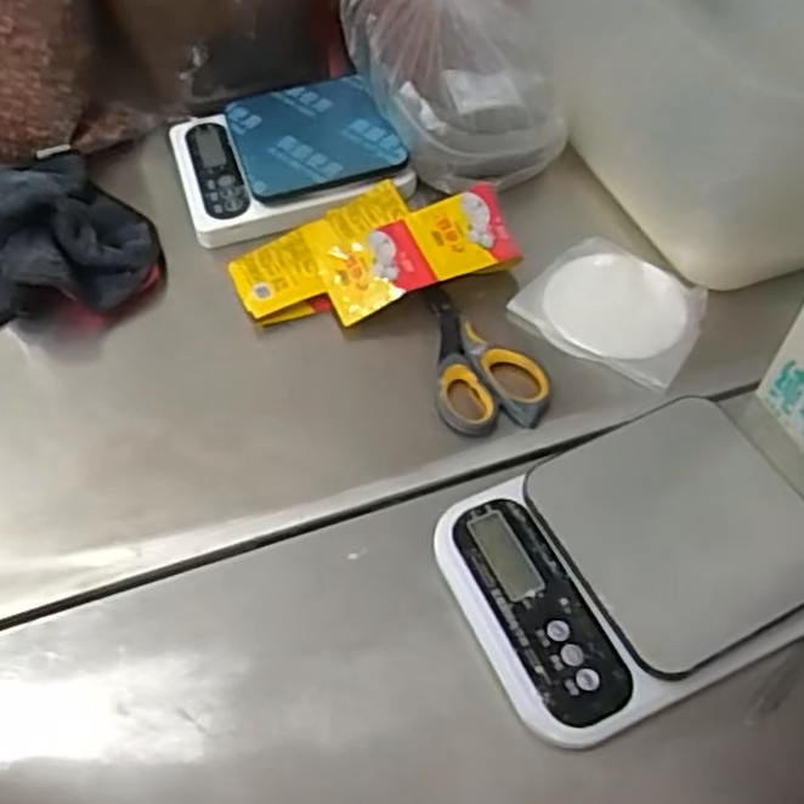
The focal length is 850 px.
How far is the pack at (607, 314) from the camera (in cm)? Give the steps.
Opposite edges: (539, 274), (691, 351)
Physical size ≈ 11.9 cm
Apparent size = √((691 − 539)² + (351 − 274)²) = 170 px
Depth = focal length × physical size / apparent size = 850 × 11.9 / 170 = 59.5 cm
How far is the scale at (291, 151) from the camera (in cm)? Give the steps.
Opposite edges: (182, 190), (396, 132)
Physical size ≈ 17.4 cm
Apparent size = √((396 − 182)² + (190 − 132)²) = 222 px
Depth = focal length × physical size / apparent size = 850 × 17.4 / 222 = 66.6 cm
